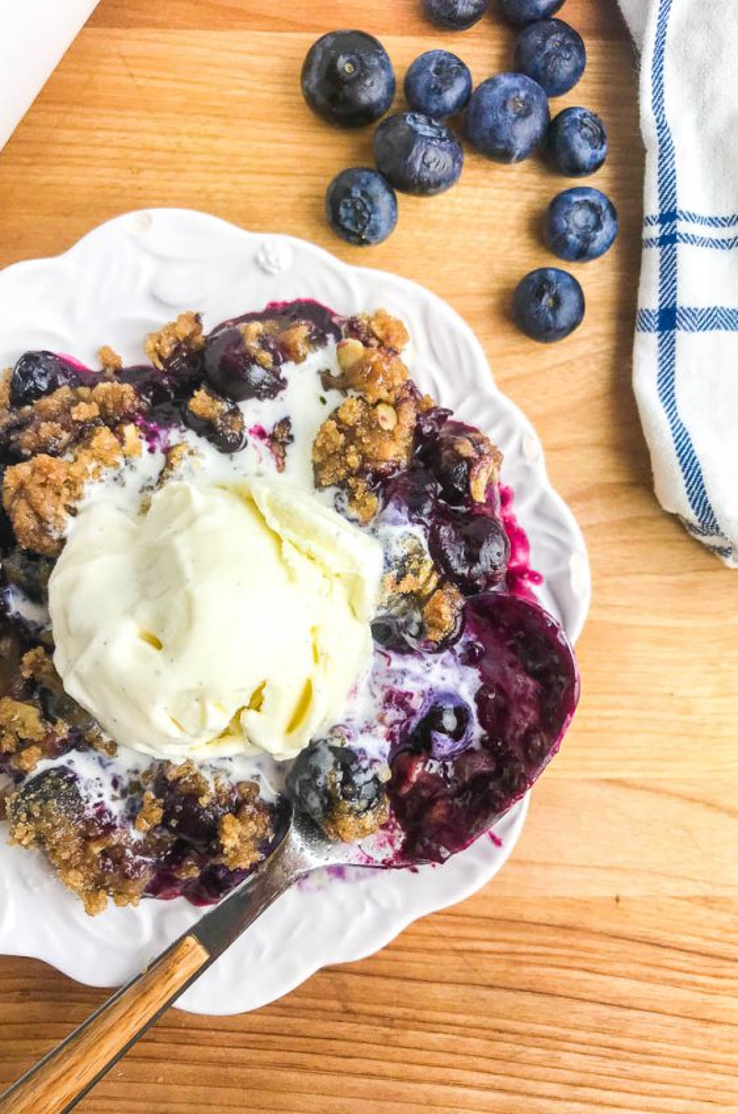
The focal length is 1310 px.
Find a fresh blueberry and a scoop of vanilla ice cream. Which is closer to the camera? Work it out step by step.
Fresh blueberry: pixel (348, 79), depth ≈ 28.3 cm
Scoop of vanilla ice cream: pixel (214, 618), depth ≈ 23.3 cm
Compare the depths: 23.3 < 28.3
Closer: scoop of vanilla ice cream
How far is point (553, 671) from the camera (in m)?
0.255
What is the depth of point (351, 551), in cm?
24.0
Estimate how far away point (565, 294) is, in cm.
28.5
